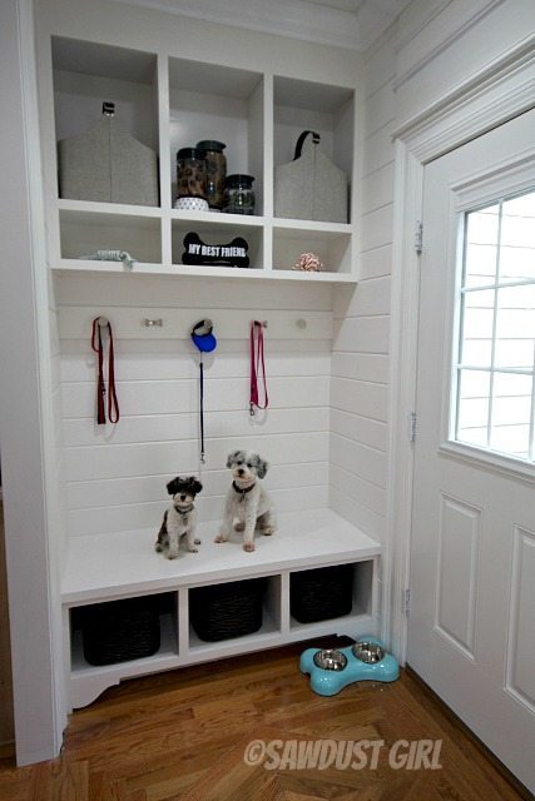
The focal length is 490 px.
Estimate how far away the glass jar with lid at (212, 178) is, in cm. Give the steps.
Endpoints: (210, 140), (215, 209)
Physical size: about 29.2 cm
Size in pixels = sqrt((215 - 210)^2 + (209 - 140)^2) = 69 px
Depth = focal length * physical size / size in pixels = 490 * 29.2 / 69 = 207.4 cm
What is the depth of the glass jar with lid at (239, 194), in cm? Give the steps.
Endpoints: (240, 173), (240, 214)
Physical size: about 17.2 cm
Size in pixels = 214 - 173 = 41 px
Depth = focal length * physical size / size in pixels = 490 * 17.2 / 41 = 205.6 cm
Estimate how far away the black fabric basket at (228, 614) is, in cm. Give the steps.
Endpoints: (189, 610), (263, 610)
Physical size: about 30.6 cm
Size in pixels = 263 - 189 = 74 px
Depth = focal length * physical size / size in pixels = 490 * 30.6 / 74 = 202.6 cm
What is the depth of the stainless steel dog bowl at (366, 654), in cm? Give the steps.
Endpoints: (351, 652), (384, 652)
Physical size: about 13.7 cm
Size in pixels = 384 - 351 = 33 px
Depth = focal length * physical size / size in pixels = 490 * 13.7 / 33 = 203.4 cm
